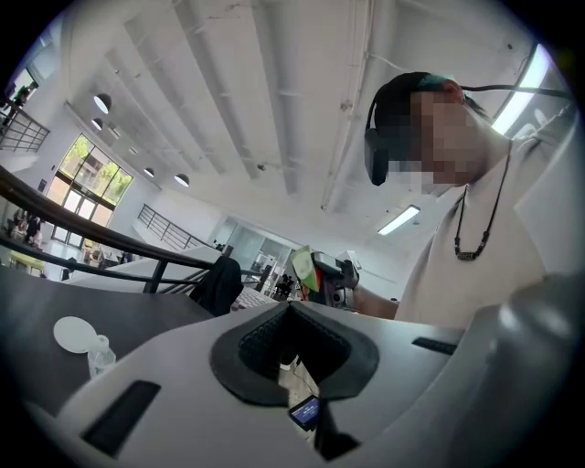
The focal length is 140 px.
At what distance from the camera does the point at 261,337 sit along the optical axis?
71 mm

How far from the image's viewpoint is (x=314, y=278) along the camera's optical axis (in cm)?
26.3

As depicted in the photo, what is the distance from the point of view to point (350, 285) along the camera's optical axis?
0.305 metres

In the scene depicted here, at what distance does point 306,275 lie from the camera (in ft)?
0.871

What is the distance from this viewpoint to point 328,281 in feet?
1.011

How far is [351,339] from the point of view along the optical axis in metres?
0.055

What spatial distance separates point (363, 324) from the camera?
6.6cm

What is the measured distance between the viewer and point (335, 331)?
6.4cm

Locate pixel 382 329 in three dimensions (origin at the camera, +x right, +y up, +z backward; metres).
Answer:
(0.049, -0.051, -0.058)

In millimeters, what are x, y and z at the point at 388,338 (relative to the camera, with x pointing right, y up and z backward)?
(47, -51, -50)

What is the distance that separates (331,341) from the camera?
0.064 meters
